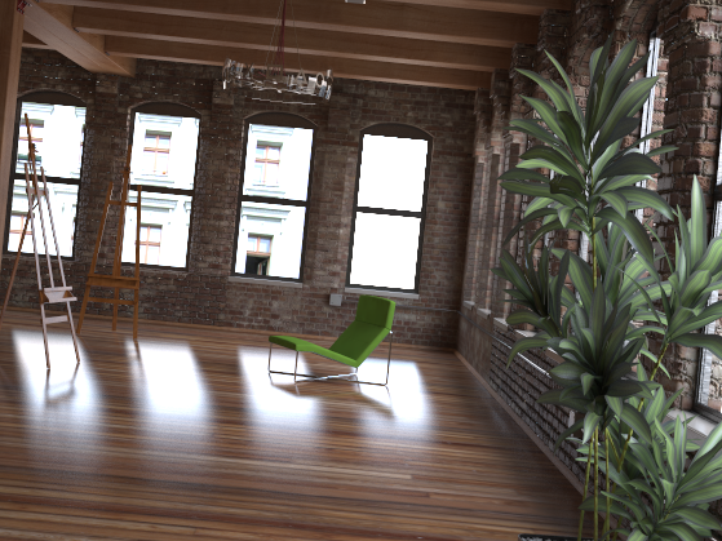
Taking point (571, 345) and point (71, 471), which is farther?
point (71, 471)

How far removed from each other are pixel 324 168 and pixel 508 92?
3888 mm

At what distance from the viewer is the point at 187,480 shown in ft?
19.5

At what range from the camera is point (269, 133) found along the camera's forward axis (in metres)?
14.7

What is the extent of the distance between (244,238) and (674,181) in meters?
9.83

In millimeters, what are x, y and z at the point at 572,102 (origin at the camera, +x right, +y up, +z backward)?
(709, 562, -3818)

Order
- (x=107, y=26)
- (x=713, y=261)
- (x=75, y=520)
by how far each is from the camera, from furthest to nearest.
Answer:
(x=107, y=26) > (x=75, y=520) > (x=713, y=261)

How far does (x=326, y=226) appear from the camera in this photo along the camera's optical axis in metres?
14.6

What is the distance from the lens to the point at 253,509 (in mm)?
5481

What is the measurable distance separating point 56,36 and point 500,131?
4.82 metres

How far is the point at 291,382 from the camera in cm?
1014

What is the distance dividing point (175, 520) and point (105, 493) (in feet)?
1.78

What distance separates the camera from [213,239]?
1456 cm

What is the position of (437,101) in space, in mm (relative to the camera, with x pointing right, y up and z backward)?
(969, 2154, -14504)

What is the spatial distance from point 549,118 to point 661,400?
45.0 inches

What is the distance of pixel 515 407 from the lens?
367 inches

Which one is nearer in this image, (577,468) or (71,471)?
(71,471)

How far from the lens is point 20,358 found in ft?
32.9

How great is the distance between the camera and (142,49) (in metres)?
12.6

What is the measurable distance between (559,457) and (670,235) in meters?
2.45

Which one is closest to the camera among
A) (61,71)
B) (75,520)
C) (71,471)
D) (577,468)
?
(75,520)

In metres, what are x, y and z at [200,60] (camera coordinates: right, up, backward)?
(-1.77, 2.33, -12.60)
